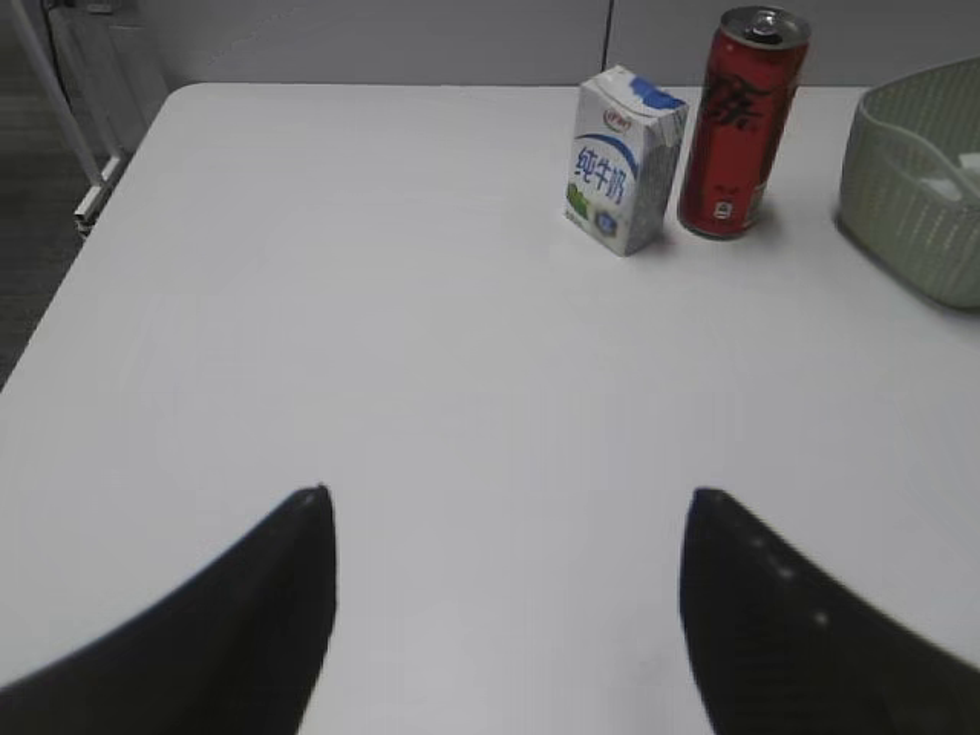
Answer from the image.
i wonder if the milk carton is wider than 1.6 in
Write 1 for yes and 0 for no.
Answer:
1
